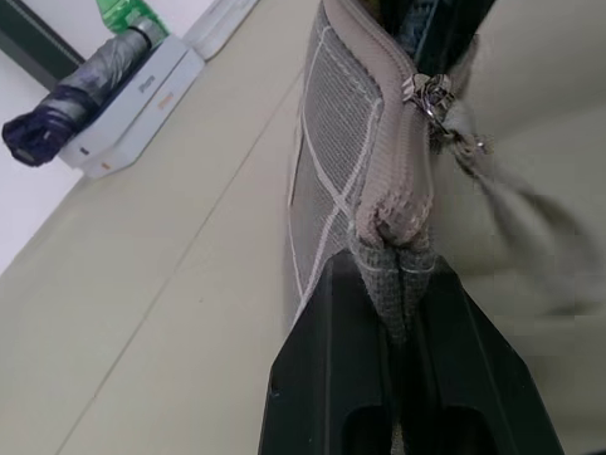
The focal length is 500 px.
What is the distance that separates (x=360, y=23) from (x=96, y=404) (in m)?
0.25

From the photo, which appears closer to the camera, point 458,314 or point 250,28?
point 458,314

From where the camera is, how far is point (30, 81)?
907mm

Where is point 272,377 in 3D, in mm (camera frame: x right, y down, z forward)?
(-4, 20, 65)

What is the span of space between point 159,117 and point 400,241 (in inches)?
20.92

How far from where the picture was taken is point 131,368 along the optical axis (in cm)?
26.9

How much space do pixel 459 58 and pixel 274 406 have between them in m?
0.09

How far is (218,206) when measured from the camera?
328 millimetres

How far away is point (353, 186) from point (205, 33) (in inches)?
22.67

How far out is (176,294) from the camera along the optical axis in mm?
289

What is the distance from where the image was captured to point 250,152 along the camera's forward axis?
34.9cm

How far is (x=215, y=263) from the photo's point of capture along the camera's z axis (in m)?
0.28

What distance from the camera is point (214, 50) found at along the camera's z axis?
60.9cm

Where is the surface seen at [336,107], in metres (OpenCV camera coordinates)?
(0.007, -0.026, 0.108)

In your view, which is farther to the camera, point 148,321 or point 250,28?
point 250,28

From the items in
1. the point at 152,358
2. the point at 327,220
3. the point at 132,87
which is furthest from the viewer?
the point at 132,87

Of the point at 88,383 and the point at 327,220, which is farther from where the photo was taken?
the point at 88,383

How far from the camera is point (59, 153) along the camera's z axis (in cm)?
54.7

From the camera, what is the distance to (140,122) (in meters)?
0.54

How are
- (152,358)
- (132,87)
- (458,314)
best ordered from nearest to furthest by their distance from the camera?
(458,314), (152,358), (132,87)

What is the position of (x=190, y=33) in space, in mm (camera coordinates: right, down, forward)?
(-145, -250, 640)

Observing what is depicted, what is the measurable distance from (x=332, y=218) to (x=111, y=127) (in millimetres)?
467

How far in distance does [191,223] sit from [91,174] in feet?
0.97
